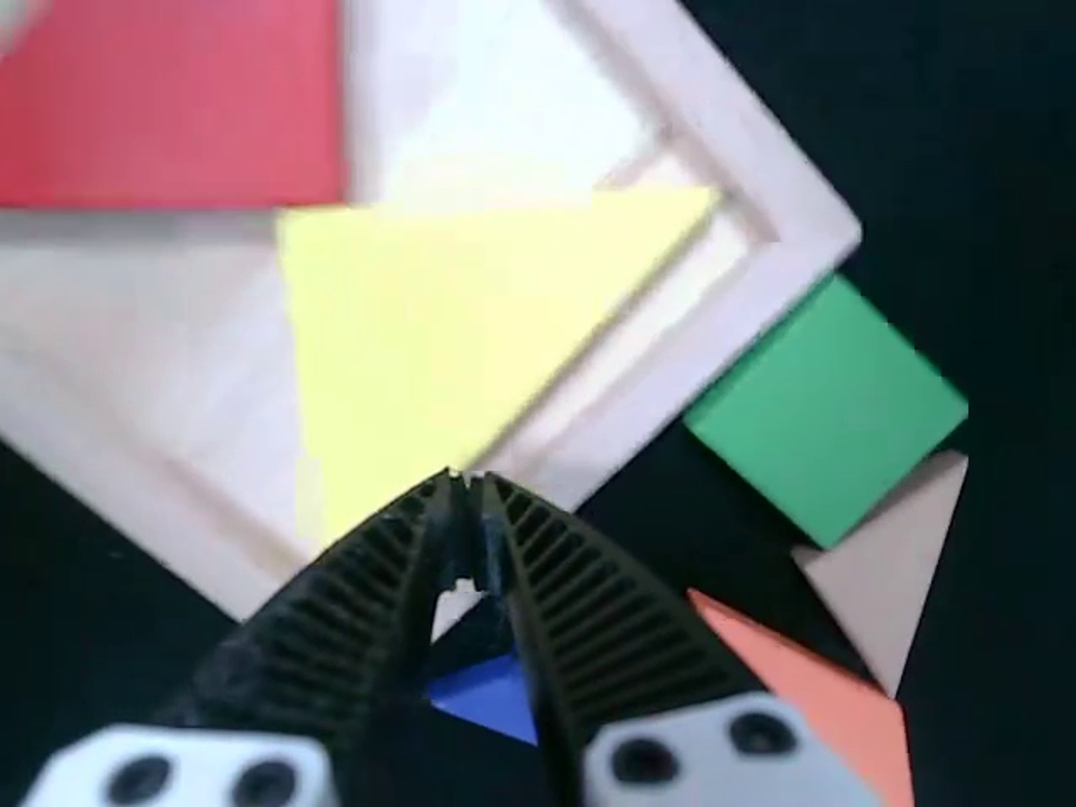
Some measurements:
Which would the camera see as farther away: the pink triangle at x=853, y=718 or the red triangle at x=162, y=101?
The farther one is the pink triangle.
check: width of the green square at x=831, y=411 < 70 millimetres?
yes
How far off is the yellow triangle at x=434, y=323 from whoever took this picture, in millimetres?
I'd say 138 millimetres.
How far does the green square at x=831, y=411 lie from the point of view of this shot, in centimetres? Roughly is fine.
Somewhere near 14 centimetres.
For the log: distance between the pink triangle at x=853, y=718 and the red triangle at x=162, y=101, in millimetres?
Around 170 millimetres, point to point.
